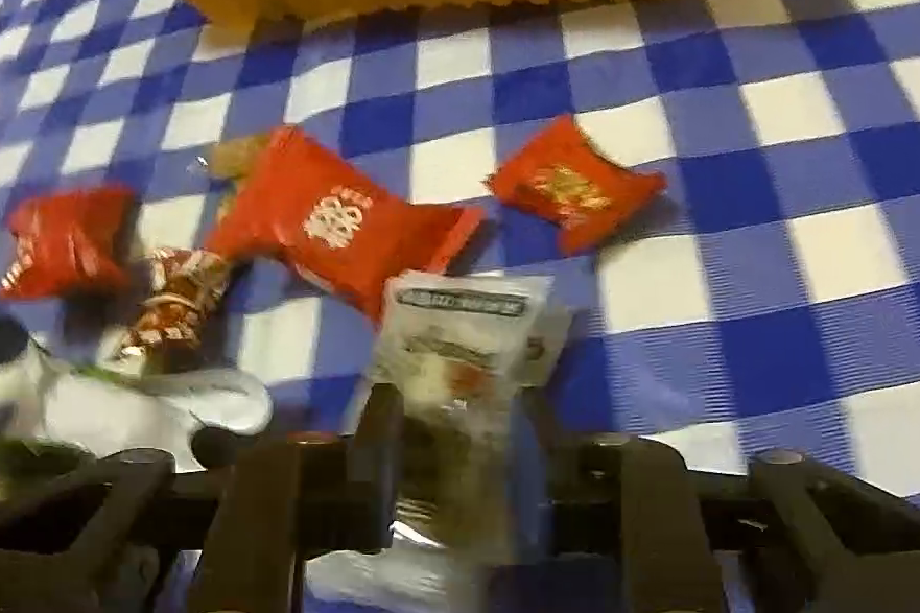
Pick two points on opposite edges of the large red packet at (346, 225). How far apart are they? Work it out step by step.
Actual size ≈ 3.5 cm
Edges: (319, 286), (367, 179)
Apparent size = √((367 - 319)² + (286 - 179)²) = 117 px
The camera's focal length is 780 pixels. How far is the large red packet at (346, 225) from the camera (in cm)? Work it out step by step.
Depth = focal length × actual size / apparent size = 780 × 3.5 / 117 = 23.3 cm
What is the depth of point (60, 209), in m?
0.25
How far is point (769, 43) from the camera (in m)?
0.25
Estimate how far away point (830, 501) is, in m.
0.08
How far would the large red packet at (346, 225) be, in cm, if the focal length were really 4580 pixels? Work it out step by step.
Depth = focal length × actual size / apparent size = 4580 × 3.5 / 117 = 137.0 cm
